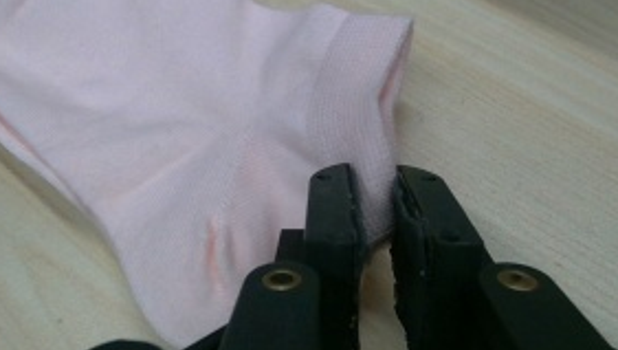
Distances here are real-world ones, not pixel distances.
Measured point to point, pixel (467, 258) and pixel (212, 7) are five inches apart.
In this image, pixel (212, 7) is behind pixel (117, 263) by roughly one inch.
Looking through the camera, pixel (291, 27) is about six inches away.
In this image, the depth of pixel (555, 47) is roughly six inches.
